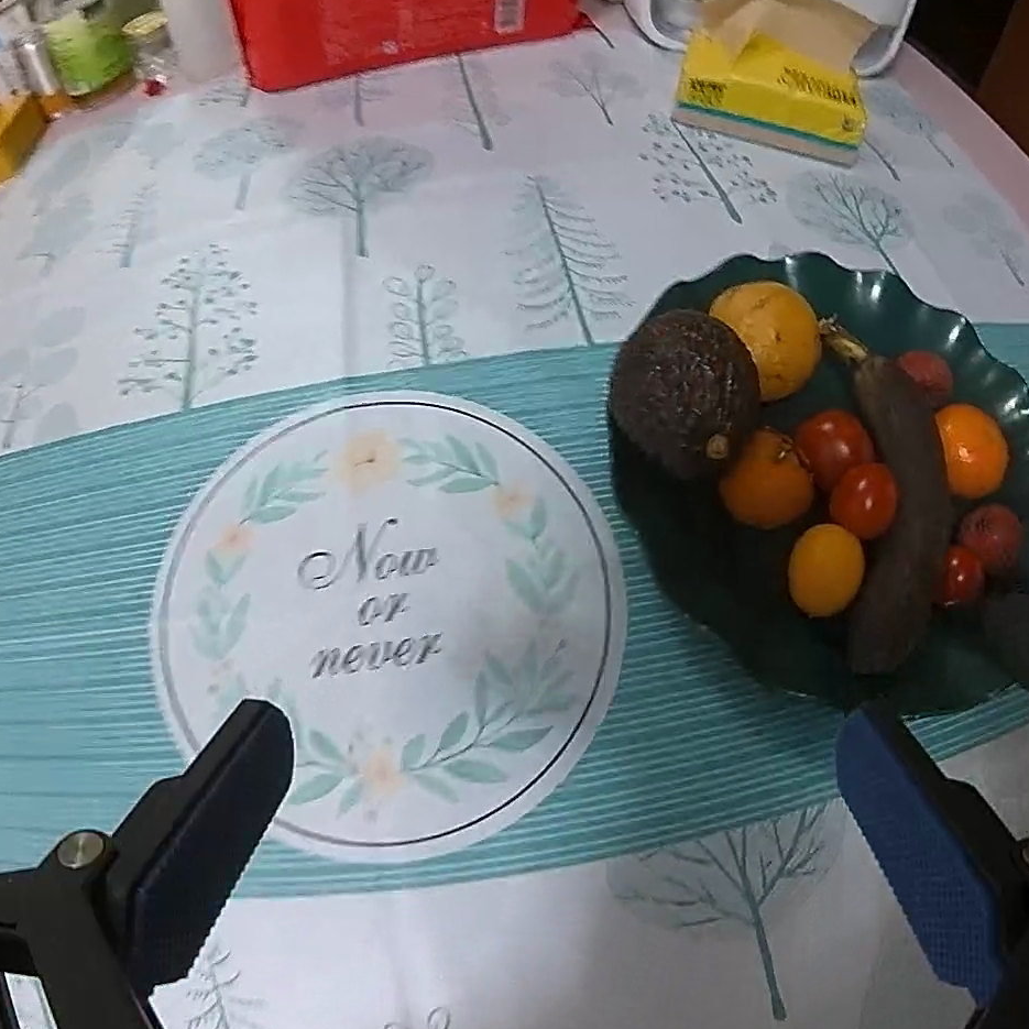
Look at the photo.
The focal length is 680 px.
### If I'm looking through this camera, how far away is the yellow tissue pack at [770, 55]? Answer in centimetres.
37.0 cm, roughly.

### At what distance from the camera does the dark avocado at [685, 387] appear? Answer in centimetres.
Depth: 23.5 cm.

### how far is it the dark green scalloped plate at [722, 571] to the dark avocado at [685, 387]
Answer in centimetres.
Just about 7.5 cm.

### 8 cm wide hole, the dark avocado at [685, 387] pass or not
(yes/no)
Yes.

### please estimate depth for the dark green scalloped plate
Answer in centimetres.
The dark green scalloped plate sits about 26.2 cm away.

